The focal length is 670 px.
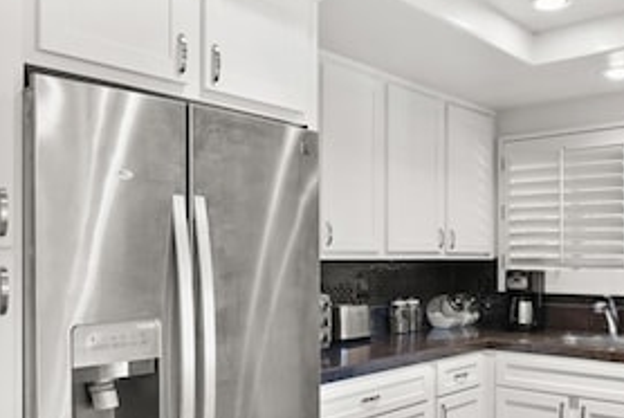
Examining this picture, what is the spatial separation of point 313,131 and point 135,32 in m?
0.62

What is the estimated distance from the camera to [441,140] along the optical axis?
12.1 ft

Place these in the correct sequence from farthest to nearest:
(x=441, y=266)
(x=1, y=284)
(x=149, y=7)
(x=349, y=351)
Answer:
(x=441, y=266), (x=349, y=351), (x=149, y=7), (x=1, y=284)

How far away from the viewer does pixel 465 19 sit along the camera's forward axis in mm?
2693

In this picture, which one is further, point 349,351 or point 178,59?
point 349,351

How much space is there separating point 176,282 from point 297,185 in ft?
1.69

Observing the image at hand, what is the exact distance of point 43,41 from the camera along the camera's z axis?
68.4 inches

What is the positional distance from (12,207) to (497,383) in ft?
8.03

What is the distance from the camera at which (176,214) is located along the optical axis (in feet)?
6.01

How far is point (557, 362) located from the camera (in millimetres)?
3032

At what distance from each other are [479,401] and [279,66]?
77.4 inches

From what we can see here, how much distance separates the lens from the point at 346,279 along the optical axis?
3.48 meters

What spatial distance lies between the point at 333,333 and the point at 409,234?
640mm

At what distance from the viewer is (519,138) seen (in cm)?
400

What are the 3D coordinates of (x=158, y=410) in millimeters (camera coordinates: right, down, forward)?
(-390, 529, 1793)

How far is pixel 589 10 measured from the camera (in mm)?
2811

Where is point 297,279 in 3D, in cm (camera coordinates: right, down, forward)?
(-3, 23, 213)

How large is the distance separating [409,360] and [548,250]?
1444 millimetres

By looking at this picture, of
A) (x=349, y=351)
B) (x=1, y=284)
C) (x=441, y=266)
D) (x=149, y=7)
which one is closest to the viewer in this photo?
(x=1, y=284)

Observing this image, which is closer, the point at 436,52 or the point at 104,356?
the point at 104,356

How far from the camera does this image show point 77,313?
65.6 inches

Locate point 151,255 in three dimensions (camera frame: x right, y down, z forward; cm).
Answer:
(-40, 12, 179)

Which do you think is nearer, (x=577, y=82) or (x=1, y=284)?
(x=1, y=284)
